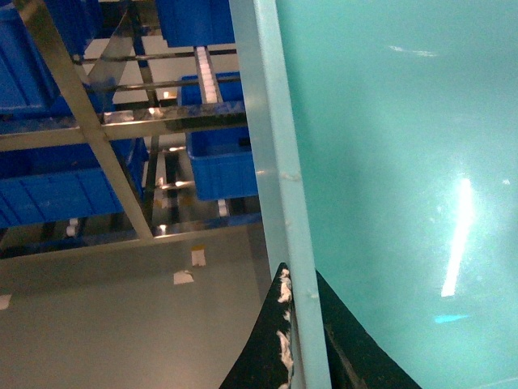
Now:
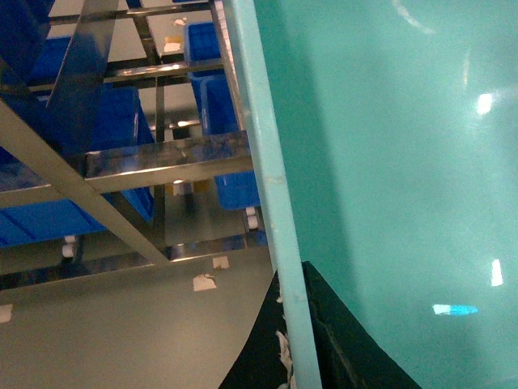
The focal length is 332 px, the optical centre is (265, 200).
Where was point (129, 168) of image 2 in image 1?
[130, 120]
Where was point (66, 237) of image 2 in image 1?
[71, 220]
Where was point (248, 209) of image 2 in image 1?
[219, 201]
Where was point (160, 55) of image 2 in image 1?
[159, 99]
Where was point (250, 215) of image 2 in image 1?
[221, 206]
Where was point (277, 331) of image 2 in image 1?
on the gripper
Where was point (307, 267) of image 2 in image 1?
on the gripper
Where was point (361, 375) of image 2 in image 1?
on the gripper
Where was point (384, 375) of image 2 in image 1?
on the gripper
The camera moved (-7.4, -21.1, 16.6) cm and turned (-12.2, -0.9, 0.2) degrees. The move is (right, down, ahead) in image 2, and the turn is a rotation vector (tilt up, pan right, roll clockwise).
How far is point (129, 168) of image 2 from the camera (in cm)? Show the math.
Same point in image 1: (130, 120)
Lens distortion: small
Without the rotation = (130, 120) rotated by (12.2, 0.9, -0.2) degrees = (125, 41)
Parallax in y = 41 - 168 = -127 px
Pixels from centre = 41 - 200 = -159 px
Depth = (focal length · move down - pixels from centre · move ahead) / parallax = (332 · (-21.1) - (-159) · 16.6) / (-127) = (-7005.2 - (-2639.4)) / (-127) = -4365.8 / (-127) = 34.4 cm
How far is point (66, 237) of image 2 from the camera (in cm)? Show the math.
Same point in image 1: (71, 220)
Lens distortion: small
Without the rotation = (71, 220) rotated by (12.2, 0.9, -0.2) degrees = (76, 150)
Parallax in y = 150 - 237 = -87 px
Pixels from centre = 150 - 200 = -50 px
Depth = (focal length · move down - pixels from centre · move ahead) / parallax = (332 · (-21.1) - (-50) · 16.6) / (-87) = (-7005.2 - (-830)) / (-87) = -6175.2 / (-87) = 71.0 cm
